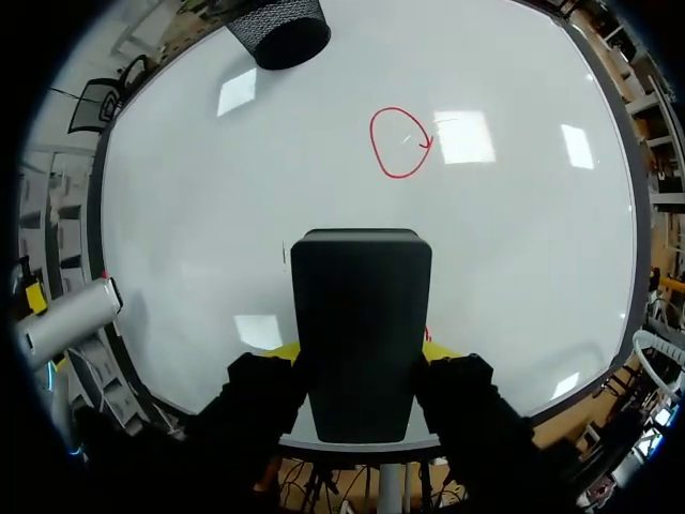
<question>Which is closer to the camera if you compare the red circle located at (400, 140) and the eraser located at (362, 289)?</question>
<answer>The eraser is in front.</answer>
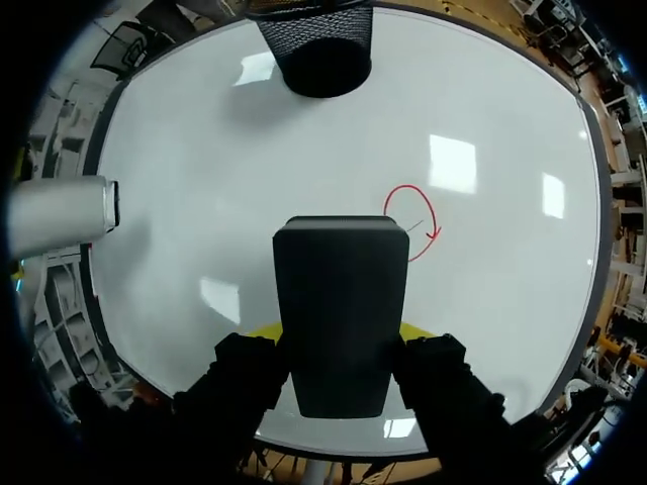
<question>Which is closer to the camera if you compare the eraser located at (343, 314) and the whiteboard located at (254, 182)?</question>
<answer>The eraser is in front.</answer>
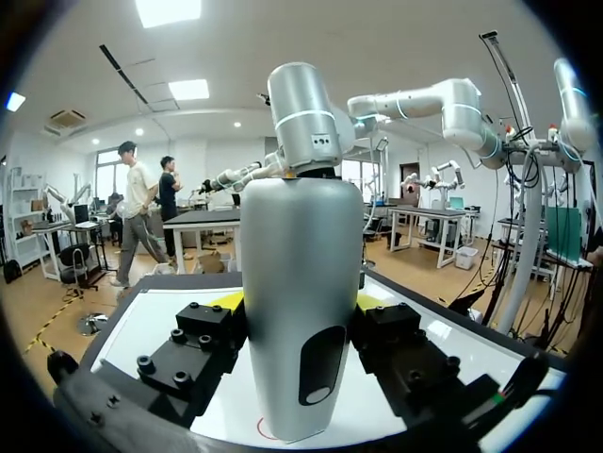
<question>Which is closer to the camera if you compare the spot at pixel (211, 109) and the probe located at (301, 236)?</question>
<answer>The probe located at (301, 236) is in front.</answer>
